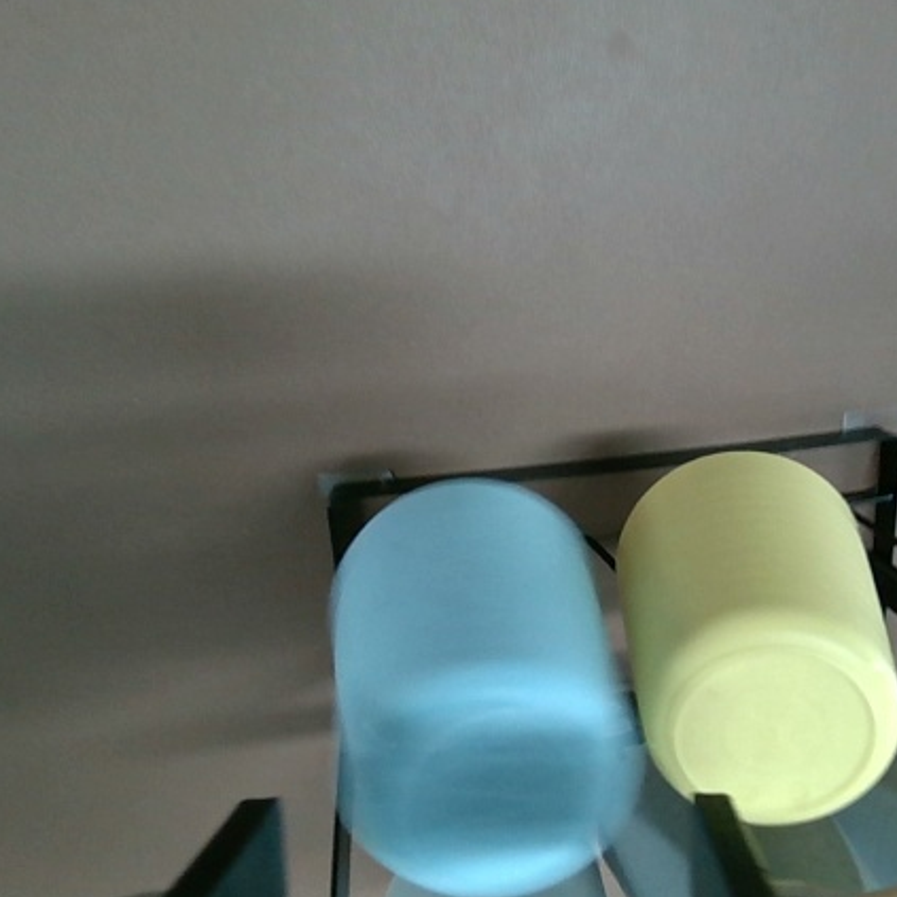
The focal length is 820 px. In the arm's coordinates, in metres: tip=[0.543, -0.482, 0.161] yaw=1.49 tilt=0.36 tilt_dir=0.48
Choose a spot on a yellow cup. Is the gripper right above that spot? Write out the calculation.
Yellow cup: pixel (766, 628)
Where the gripper would land: (489, 822)
Error right in the image: about 0.064 m
Error up in the image: about 0.027 m
Image right, in the arm's axes = (cos(yaw), sin(yaw)) = (cos(1.49), sin(1.49)) = (0.081, 0.997)
Image up, in the arm's axes = (-sin(yaw), cos(yaw)) = (-0.997, 0.081)
Move = error right * image right + error up * image up = 0.064 * (0.081, 0.997) + 0.027 * (-0.997, 0.081) = (-0.022, 0.066) m
New position = tip + move = (0.543, -0.482) + (-0.022, 0.066) = (0.521, -0.416) m
Distance to move = sqrt((-0.022)^2 + 0.066^2) = 0.070 m
Lined up (within 0.02 m)? 0.070 >= 0.02, so no
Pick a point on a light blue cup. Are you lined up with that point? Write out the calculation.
Light blue cup: pixel (473, 683)
Where the gripper would land: (489, 822)
Error right in the image: about -0.001 m
Error up in the image: about 0.029 m
Image right, in the arm's axes = (cos(yaw), sin(yaw)) = (cos(1.49), sin(1.49)) = (0.081, 0.997)
Image up, in the arm's axes = (-sin(yaw), cos(yaw)) = (-0.997, 0.081)
Move = error right * image right + error up * image up = -0.001 * (0.081, 0.997) + 0.029 * (-0.997, 0.081) = (-0.029, 0.001) m
New position = tip + move = (0.543, -0.482) + (-0.029, 0.001) = (0.514, -0.481) m
Distance to move = sqrt((-0.029)^2 + 0.001^2) = 0.029 m
Lined up (within 0.02 m)? 0.029 >= 0.02, so no
